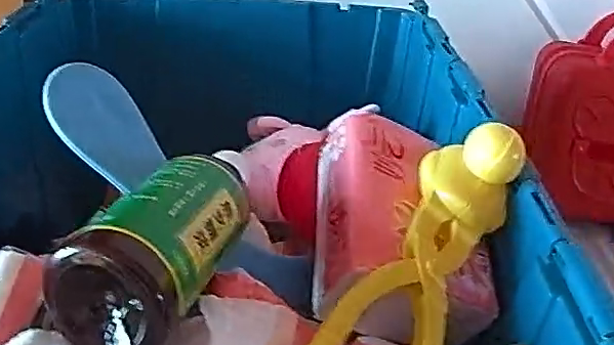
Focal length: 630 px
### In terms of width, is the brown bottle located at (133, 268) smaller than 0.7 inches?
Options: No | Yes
No

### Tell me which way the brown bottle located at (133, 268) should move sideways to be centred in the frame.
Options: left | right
right

